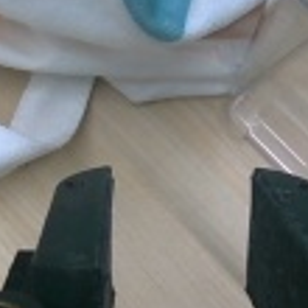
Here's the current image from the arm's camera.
For this image, determine the depth of the surface at (239, 250). Measure in centimetres.

Depth: 20.2 cm.

What's the camera's distance to the surface at (121, 32), in centimetres?

I'd say 16.6 cm.

Checking: how far is the surface at (303, 40) from my camera right now, in centimetres?

Close to 23.9 cm.

Quick one: depth of the surface at (132, 214), in centimetres?

Around 20.4 cm.

